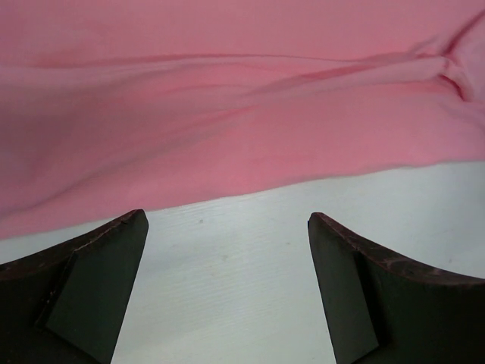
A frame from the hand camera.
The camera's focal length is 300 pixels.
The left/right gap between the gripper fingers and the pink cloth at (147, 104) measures six centimetres to the left.
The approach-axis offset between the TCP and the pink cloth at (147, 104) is ten centimetres.
